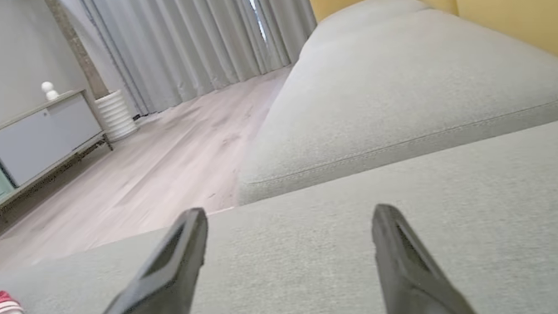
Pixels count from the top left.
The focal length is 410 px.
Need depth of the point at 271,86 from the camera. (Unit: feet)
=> 10.1
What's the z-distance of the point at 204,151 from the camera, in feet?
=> 7.1
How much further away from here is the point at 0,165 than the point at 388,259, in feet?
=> 6.9
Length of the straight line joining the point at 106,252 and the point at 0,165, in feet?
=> 7.1
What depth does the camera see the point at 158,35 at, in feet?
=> 12.5
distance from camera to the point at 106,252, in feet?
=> 1.6
